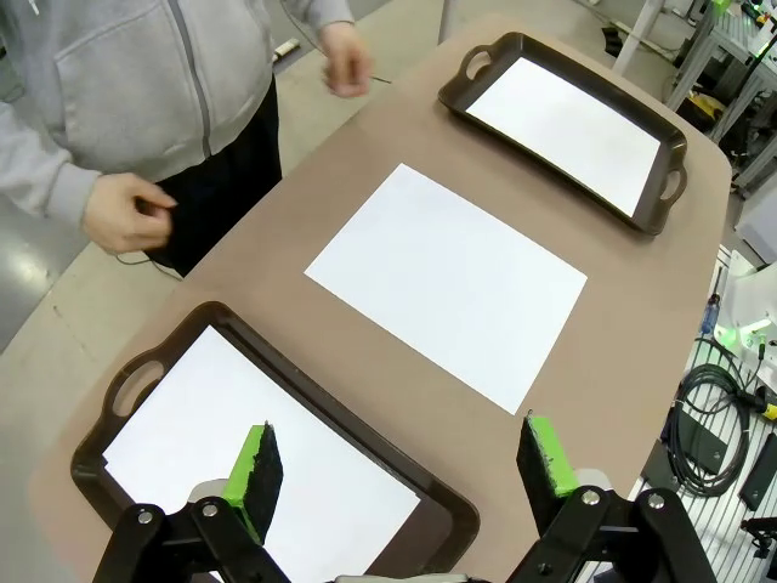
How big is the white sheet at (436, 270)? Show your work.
Physical size ≈ 29.9 cm
Edges: (354, 215), (551, 347)
Size in the image = √((551 − 354)² + (347 − 215)²) = 237 px
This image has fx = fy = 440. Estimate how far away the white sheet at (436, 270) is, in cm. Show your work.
Depth = focal length × physical size / size in the image = 440 × 29.9 / 237 = 55.5 cm
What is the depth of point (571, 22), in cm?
232.9
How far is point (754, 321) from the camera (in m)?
0.64
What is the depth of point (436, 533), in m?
0.43
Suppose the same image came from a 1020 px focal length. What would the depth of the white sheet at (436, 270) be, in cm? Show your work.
Depth = focal length × physical size / size in the image = 1020 × 29.9 / 237 = 128.7 cm
